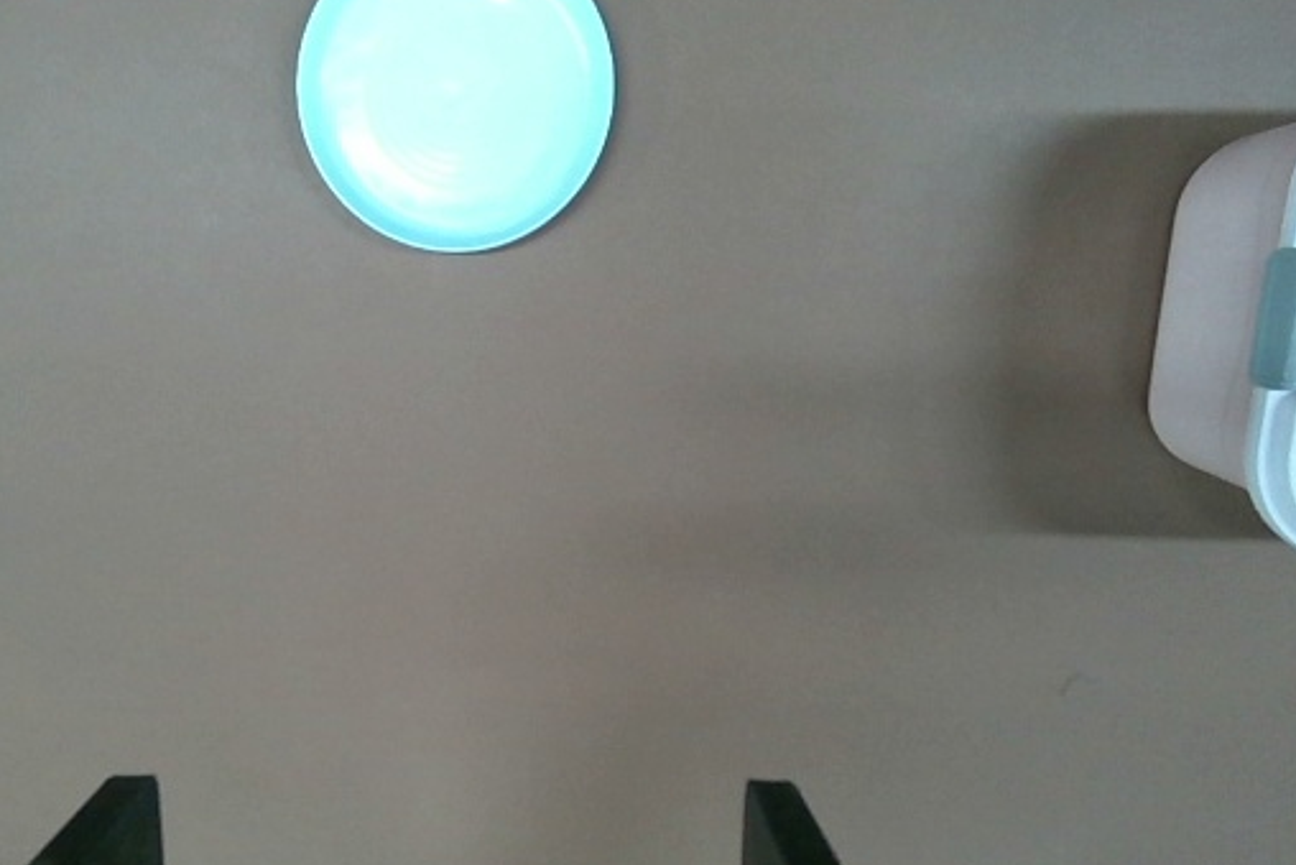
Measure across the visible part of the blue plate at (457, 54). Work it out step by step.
Physical size: about 18.5 cm
Opposite edges: (297, 85), (613, 85)
Size in pixels = 613 - 297 = 316 px
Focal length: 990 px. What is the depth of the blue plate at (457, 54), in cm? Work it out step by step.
Depth = focal length * physical size / size in pixels = 990 * 18.5 / 316 = 58.0 cm
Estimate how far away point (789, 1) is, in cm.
57.3
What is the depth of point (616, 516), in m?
0.64
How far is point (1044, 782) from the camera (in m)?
0.67
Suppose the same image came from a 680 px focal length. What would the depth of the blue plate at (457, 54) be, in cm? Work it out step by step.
Depth = focal length * physical size / size in pixels = 680 * 18.5 / 316 = 39.8 cm
